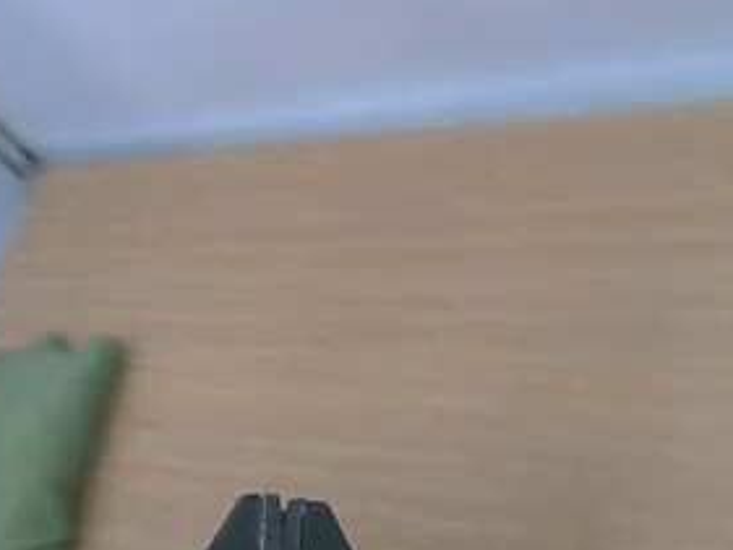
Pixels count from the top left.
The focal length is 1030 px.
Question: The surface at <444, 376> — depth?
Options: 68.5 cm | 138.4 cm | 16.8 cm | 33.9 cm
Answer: 68.5 cm

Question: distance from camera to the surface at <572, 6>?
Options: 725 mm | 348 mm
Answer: 725 mm

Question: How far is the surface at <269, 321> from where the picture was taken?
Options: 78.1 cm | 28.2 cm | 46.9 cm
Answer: 78.1 cm

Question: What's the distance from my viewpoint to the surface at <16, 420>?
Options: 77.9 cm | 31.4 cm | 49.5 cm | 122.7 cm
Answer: 77.9 cm

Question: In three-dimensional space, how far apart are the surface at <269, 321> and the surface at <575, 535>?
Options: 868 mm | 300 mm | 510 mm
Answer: 300 mm

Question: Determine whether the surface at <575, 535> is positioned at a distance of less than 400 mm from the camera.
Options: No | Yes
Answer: No

